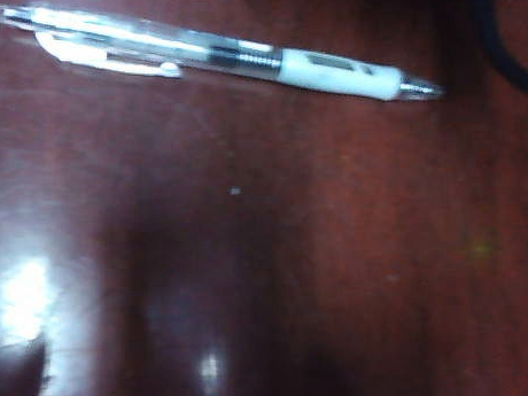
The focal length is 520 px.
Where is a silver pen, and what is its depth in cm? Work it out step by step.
Location: (105, 41)
Opposite edges: (5, 24), (439, 97)
Apparent span = sqrt((439 - 5)**2 + (97 - 24)**2) = 440 px
Real span ~ 14.5 cm
Depth = focal length * real span / apparent span = 520 * 14.5 / 440 = 17.1 cm
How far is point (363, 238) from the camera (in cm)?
17.4
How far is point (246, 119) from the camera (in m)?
0.172
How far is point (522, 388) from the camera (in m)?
0.178
